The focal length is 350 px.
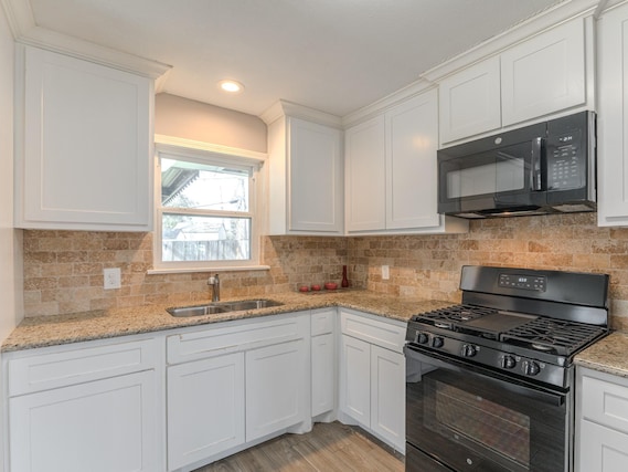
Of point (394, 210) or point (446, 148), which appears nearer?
point (446, 148)

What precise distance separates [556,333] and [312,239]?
1.99 metres

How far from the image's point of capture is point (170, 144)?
243 cm

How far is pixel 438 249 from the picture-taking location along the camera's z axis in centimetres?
251

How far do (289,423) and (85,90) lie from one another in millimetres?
2306

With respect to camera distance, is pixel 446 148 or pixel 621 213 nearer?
pixel 621 213

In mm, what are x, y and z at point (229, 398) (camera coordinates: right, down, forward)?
(-500, 960, 2067)

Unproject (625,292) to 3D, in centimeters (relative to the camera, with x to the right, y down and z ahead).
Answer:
(150, 27, 163)

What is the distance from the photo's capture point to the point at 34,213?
175 centimetres

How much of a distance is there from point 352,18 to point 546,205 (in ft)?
4.10

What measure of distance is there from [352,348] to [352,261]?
106 centimetres

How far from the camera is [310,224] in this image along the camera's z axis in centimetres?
274

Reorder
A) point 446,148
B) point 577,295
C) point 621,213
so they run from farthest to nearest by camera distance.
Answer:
point 446,148 > point 577,295 > point 621,213

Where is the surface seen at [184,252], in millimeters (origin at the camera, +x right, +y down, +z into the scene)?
(-943, 122, 2572)

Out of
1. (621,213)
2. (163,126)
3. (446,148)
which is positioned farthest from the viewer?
(163,126)

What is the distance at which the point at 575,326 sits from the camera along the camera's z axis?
1.62 m

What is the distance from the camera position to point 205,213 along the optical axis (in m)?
2.66

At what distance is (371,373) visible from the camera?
2230mm

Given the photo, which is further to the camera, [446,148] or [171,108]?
[171,108]

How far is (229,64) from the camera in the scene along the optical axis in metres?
2.04

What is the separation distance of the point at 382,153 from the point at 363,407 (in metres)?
1.78

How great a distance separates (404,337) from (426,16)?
65.4 inches

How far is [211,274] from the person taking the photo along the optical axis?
2.60m
